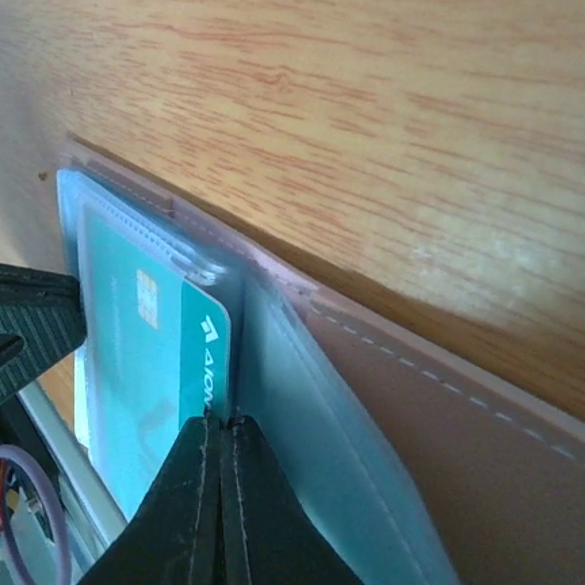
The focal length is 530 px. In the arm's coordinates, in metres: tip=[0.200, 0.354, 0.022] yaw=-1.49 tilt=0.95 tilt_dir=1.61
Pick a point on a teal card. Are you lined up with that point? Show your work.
Teal card: at (207, 348)
Spot straight below the gripper: (227, 441)
Gap right in the picture ≈ -0.007 m
Gap up in the picture ≈ 0.016 m
Picture right, in the arm's axes = (cos(yaw), sin(yaw)) = (cos(-1.49), sin(-1.49)) = (0.081, -0.997)
Picture up, in the arm's axes = (-sin(yaw), cos(yaw)) = (0.997, 0.081)
Move = gap right * picture right + gap up * picture up = -0.007 * (0.081, -0.997) + 0.016 * (0.997, 0.081) = (0.015, 0.008) m
Target = tip + move = (0.200, 0.354) + (0.015, 0.008) = (0.215, 0.362) m
Length of the move = sqrt(0.015^2 + 0.008^2) = 0.017 m
Lined up (within 0.02 m)? 0.017 < 0.02, so yes
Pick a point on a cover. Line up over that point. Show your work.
Cover: at (505, 477)
Spot straight below the gripper: (227, 441)
Gap right in the picture ≈ 0.042 m
Gap up in the picture ≈ 0.021 m, after correcting for the viewing angle (in raw pixels, the point is below the landing spot)
Picture right, in the arm's axes = (cos(yaw), sin(yaw)) = (cos(-1.49), sin(-1.49)) = (0.081, -0.997)
Picture up, in the arm's axes = (-sin(yaw), cos(yaw)) = (0.997, 0.081)
Move = gap right * picture right + gap up * picture up = 0.042 * (0.081, -0.997) + 0.021 * (0.997, 0.081) = (0.024, -0.040) m
Target = tip + move = (0.200, 0.354) + (0.024, -0.040) = (0.224, 0.314) m
Length of the move = sqrt(0.024^2 + (-0.040)^2) = 0.047 m
Already lined up (within 0.02 m)? 0.047 >= 0.02, so no
